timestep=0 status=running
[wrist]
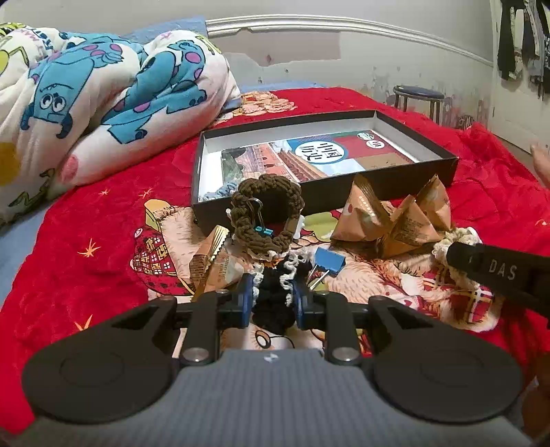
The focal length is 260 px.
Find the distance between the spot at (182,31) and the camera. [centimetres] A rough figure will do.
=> 49
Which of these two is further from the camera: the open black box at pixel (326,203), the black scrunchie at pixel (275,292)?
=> open black box
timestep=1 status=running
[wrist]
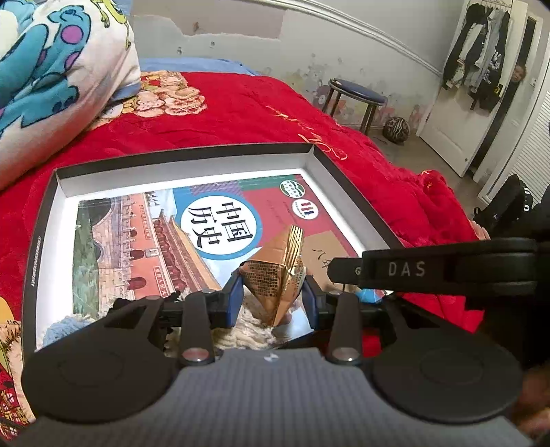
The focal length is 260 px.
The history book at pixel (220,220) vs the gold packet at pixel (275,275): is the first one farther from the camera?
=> Yep
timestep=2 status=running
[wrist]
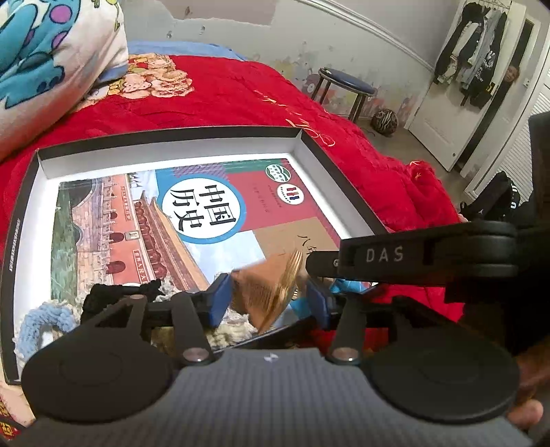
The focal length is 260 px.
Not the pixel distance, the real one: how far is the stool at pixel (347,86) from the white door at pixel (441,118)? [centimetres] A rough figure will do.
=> 176
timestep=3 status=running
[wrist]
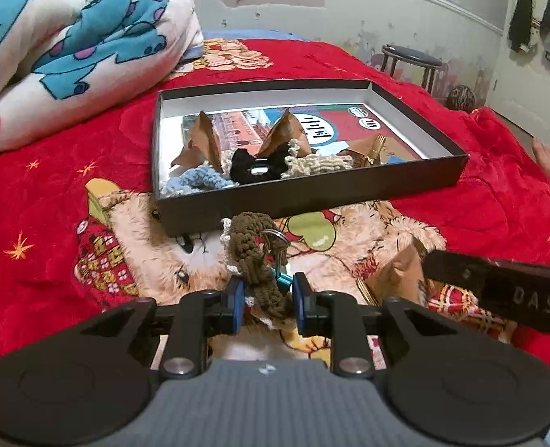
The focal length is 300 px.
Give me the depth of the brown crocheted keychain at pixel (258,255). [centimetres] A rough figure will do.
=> 14
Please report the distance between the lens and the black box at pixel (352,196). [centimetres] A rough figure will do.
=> 26
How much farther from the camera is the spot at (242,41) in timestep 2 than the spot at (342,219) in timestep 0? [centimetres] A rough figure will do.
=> 80
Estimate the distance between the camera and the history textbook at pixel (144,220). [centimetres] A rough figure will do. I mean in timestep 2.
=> 20
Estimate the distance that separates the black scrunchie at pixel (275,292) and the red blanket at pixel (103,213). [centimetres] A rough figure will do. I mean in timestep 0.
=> 28
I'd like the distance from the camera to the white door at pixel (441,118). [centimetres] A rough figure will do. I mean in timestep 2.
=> 205
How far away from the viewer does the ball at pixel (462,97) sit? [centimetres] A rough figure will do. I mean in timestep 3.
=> 181
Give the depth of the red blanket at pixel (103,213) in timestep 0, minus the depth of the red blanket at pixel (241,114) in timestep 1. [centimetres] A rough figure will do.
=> -14
